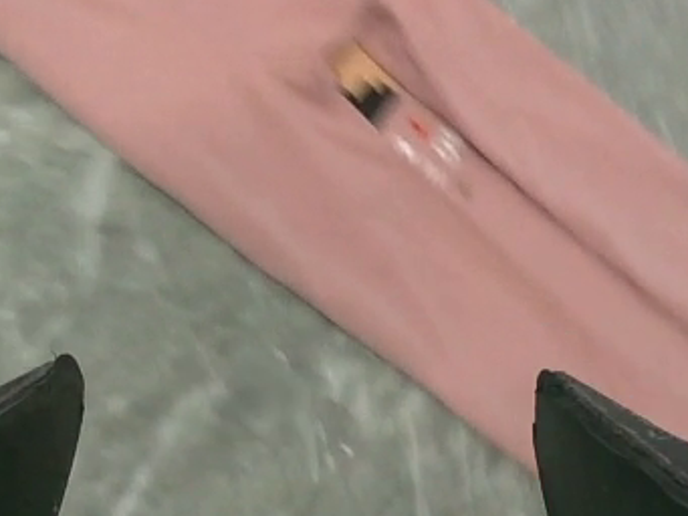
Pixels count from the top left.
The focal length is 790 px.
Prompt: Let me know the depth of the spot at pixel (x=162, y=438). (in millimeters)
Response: Depth: 354 millimeters.

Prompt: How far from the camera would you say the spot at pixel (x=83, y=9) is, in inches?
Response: The spot at pixel (x=83, y=9) sits about 16.5 inches away.

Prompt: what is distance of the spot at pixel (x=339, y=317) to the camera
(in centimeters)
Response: About 40.7 centimeters from the camera.

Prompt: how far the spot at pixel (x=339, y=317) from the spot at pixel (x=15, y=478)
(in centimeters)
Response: Close to 29.2 centimeters.

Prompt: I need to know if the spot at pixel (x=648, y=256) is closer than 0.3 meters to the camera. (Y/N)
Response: N

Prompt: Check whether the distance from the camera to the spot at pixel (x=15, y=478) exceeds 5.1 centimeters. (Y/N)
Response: Y

